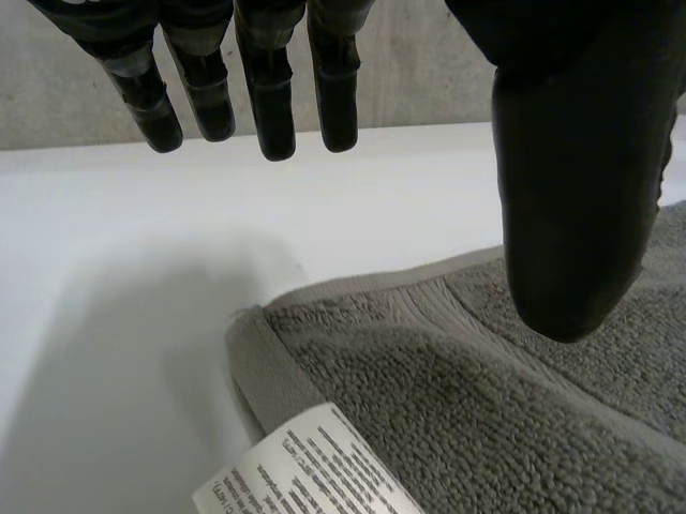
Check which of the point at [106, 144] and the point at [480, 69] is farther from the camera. The point at [480, 69]
